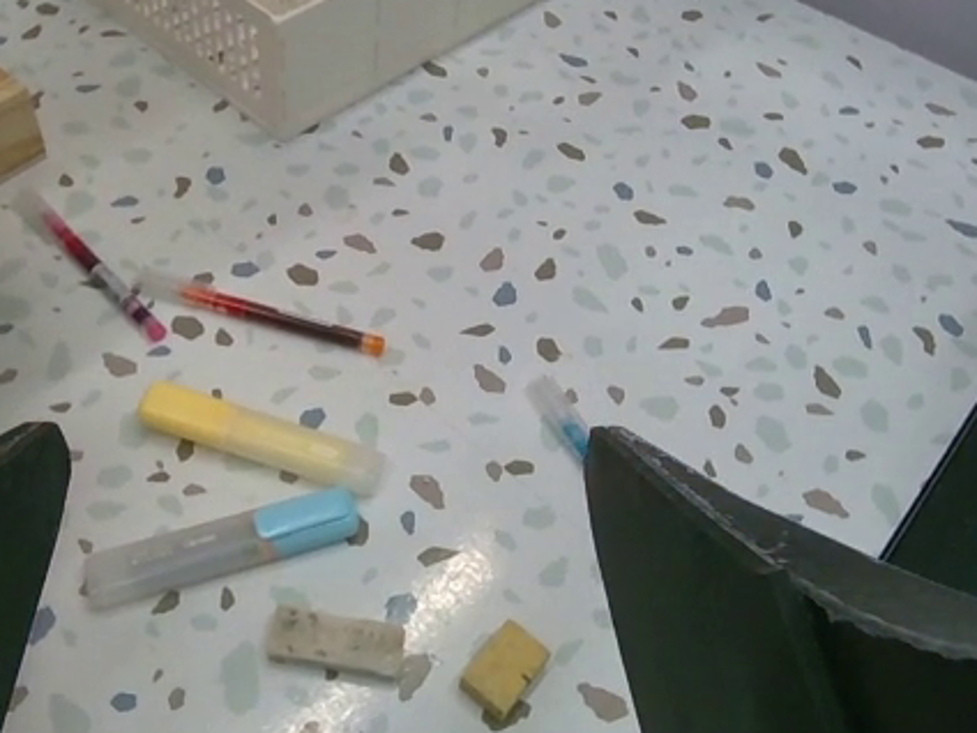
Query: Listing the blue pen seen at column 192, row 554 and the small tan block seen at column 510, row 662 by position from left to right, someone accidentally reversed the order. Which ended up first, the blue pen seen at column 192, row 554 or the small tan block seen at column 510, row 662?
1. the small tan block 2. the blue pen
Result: 1.
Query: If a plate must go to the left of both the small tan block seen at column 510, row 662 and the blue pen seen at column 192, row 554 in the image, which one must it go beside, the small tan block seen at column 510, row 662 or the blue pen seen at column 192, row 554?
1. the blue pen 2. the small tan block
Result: 1.
